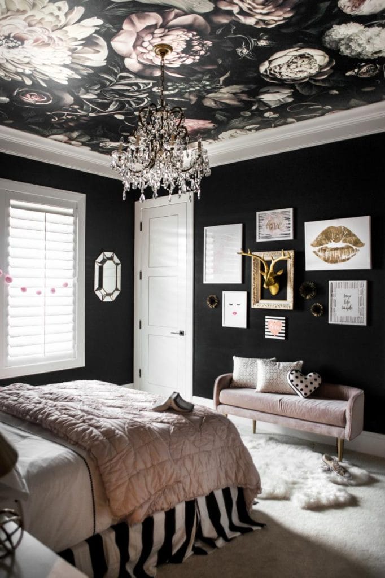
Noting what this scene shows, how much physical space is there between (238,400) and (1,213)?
119 inches

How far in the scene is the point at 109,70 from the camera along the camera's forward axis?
3.23m

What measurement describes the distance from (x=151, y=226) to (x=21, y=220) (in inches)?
66.5

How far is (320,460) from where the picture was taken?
3.82 metres

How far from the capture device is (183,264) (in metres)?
5.53

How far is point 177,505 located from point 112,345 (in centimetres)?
347

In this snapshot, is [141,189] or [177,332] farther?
[177,332]

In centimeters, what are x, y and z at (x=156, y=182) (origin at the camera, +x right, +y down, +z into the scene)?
(-26, -77, 326)

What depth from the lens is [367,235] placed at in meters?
4.05

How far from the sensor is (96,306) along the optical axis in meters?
5.58

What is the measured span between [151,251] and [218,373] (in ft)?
6.02

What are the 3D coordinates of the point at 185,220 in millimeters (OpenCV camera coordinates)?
(-86, -829, 5500)

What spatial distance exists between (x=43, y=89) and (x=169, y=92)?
3.26ft

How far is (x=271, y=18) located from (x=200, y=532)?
118 inches

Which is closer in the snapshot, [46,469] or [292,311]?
[46,469]

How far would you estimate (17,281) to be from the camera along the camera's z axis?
15.5 ft

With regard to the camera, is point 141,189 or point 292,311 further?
point 292,311

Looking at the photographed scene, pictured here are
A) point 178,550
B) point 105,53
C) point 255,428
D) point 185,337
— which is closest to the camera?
point 178,550

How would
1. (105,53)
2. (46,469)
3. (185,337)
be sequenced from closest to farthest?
(46,469), (105,53), (185,337)

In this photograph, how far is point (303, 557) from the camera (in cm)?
252

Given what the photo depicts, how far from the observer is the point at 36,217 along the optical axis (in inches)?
193

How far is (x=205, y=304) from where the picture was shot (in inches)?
209

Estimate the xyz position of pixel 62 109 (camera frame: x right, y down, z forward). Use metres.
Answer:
(-1.15, -1.58, 3.98)
